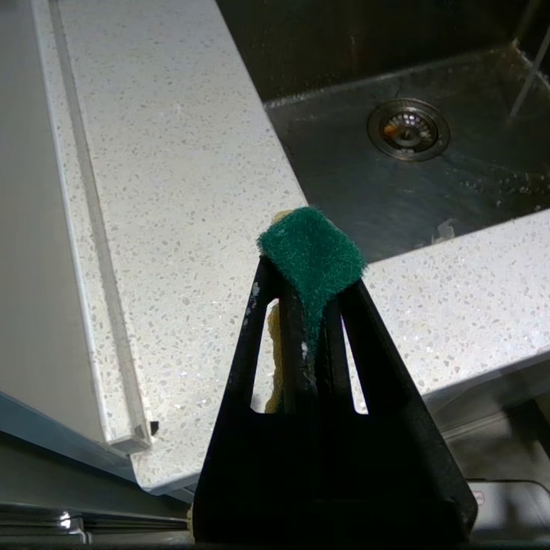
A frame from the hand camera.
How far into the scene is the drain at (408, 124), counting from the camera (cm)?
Roughly 73.3 centimetres from the viewpoint.
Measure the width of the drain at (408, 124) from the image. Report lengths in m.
Probably around 0.120 metres.
